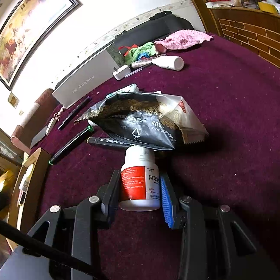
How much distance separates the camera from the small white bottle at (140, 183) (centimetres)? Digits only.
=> 9.3
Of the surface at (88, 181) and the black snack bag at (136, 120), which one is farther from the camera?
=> surface at (88, 181)
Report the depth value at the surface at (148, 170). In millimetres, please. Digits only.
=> 100
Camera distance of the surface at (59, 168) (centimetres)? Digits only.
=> 24.1
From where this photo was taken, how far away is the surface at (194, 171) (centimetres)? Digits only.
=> 11.1
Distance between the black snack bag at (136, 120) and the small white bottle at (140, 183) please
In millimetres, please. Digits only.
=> 48
